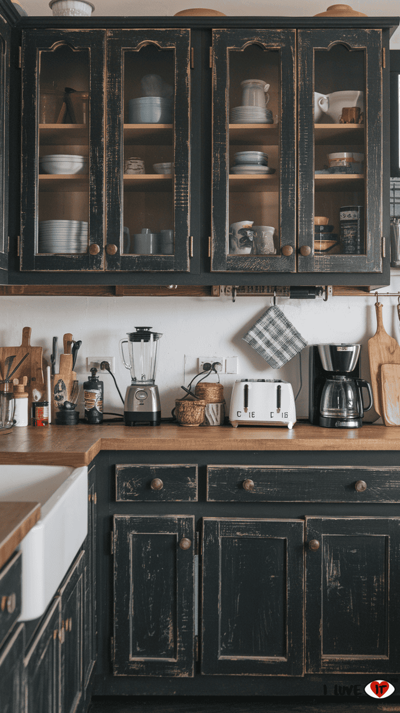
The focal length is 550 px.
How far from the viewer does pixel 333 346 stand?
2238mm

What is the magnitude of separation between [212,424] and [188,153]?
1062 mm

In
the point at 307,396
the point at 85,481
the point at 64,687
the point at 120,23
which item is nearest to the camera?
the point at 64,687

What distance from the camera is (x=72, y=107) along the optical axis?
6.87 ft

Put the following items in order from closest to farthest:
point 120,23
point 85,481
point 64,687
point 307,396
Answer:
point 64,687 < point 85,481 < point 120,23 < point 307,396

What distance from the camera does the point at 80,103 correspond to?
210cm

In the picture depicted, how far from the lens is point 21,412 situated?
7.23ft

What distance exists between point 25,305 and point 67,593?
1.38 metres

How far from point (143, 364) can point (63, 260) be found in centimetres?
57

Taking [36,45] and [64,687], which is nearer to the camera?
[64,687]

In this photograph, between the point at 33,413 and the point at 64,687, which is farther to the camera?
the point at 33,413

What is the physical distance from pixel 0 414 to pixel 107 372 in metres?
0.52

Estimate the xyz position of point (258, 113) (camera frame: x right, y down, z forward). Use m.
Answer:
(0.22, -0.92, 2.10)

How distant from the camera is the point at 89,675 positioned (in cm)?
177

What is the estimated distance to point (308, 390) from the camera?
2.39 meters

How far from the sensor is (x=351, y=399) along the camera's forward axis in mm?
2158

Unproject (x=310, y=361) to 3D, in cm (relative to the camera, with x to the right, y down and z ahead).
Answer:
(47, 2, 237)

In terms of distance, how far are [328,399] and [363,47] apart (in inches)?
53.2

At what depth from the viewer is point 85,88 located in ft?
6.86

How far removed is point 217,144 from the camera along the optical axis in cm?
209

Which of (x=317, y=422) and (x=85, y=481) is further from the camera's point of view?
(x=317, y=422)

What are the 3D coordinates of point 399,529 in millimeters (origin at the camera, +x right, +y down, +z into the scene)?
(681, 588, 1876)

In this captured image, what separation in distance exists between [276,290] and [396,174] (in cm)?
70
